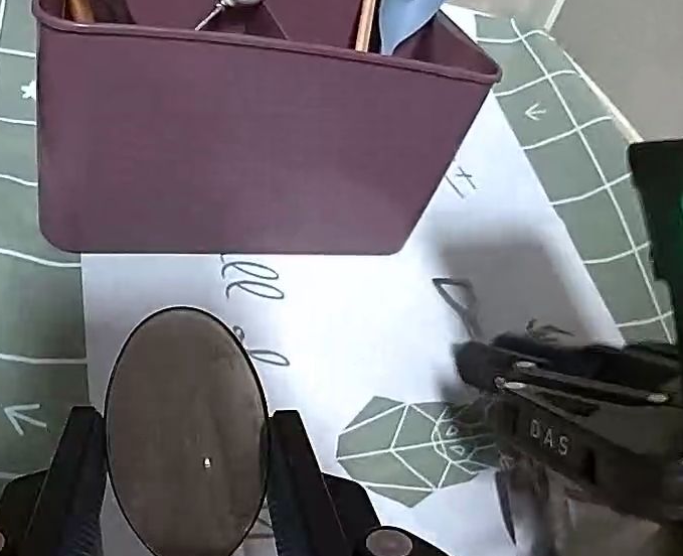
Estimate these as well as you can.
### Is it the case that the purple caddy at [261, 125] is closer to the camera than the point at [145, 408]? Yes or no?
No.

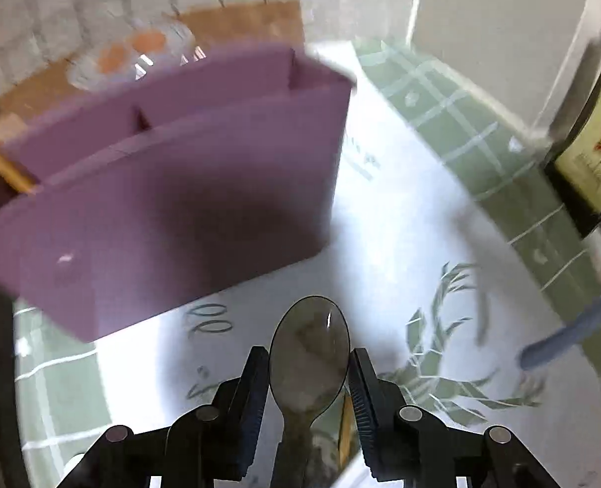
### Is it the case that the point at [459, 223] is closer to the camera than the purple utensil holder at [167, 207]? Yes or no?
No.

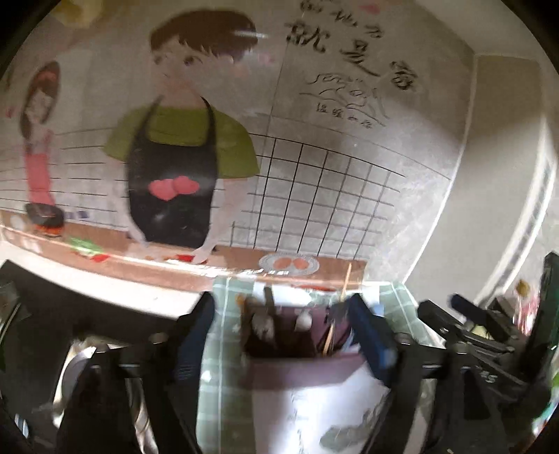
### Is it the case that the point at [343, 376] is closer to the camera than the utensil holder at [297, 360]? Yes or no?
No.

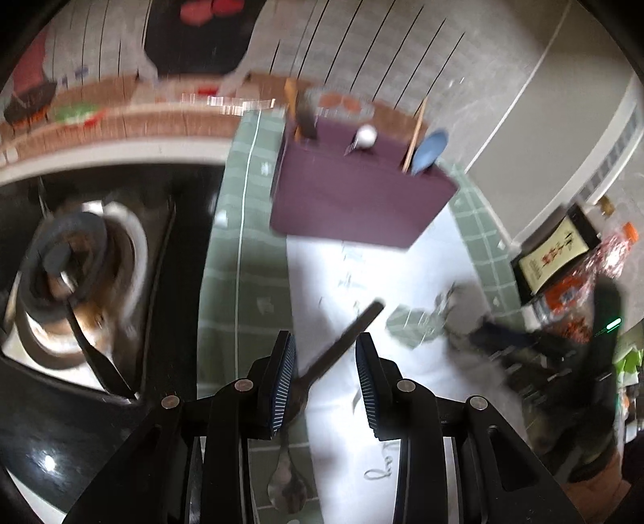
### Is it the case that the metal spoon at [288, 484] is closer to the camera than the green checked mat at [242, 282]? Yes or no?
Yes.

